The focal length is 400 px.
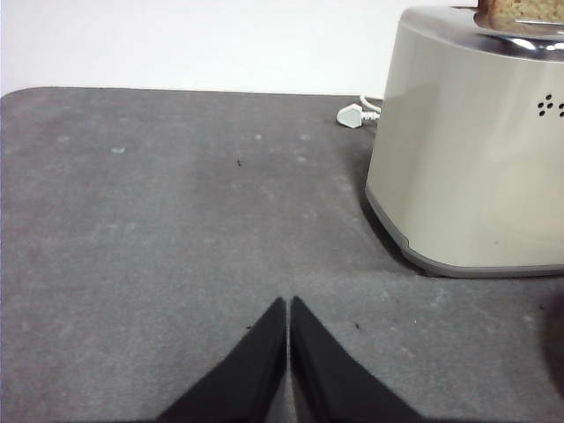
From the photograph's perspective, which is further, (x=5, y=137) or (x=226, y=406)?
(x=5, y=137)

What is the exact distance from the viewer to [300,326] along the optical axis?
0.101 meters

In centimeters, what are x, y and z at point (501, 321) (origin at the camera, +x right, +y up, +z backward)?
(15.4, -7.9, -29.0)

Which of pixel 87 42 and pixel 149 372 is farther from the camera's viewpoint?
pixel 87 42

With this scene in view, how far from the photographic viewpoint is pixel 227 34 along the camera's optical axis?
2.171ft

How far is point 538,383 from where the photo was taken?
24.8 centimetres

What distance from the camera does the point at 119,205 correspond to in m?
0.383

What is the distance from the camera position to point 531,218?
281 mm

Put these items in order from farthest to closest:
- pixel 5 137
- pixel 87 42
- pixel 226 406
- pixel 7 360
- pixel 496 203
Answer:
pixel 87 42, pixel 5 137, pixel 496 203, pixel 7 360, pixel 226 406

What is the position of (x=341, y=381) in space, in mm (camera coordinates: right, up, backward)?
(10, -32, -76)

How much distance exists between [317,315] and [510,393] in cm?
12.5

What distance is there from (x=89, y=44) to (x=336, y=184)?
1.558ft

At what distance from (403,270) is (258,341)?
0.850 ft

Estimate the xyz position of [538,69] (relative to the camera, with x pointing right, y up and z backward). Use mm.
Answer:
(138, 79, -222)

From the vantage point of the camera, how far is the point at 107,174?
1.418ft

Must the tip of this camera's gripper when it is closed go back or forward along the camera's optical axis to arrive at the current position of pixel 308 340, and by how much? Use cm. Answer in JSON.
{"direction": "back", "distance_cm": 3.1}

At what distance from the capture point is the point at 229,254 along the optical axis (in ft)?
1.097

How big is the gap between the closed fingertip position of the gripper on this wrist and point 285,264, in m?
0.205

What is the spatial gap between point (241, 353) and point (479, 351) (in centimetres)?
23.4

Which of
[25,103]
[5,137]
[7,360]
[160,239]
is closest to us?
[7,360]

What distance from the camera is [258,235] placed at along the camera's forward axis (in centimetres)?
35.9

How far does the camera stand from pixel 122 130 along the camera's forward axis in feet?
1.746

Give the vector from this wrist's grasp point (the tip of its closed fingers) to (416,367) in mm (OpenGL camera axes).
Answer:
(79, -68, -129)

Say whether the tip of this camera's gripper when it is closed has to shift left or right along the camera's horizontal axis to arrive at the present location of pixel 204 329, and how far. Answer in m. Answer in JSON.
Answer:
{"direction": "left", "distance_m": 0.057}

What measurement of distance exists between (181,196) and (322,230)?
147 millimetres

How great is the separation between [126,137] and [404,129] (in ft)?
1.199

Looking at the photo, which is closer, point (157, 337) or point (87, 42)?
point (157, 337)
